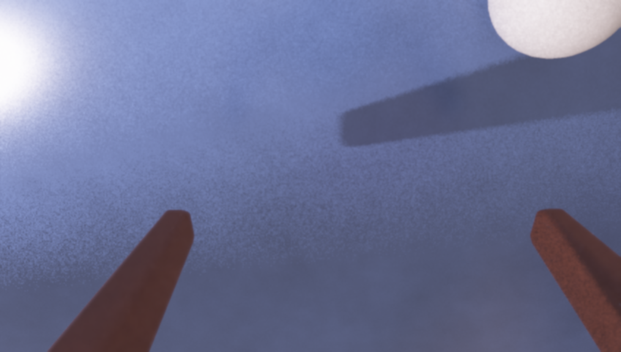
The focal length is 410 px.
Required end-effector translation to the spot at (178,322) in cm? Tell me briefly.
8.4 cm to the left, 9.7 cm down and 4.8 cm forward in the gripper frame.
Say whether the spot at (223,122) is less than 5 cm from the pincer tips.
nope
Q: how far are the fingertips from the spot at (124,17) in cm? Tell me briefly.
It's 10.1 cm.
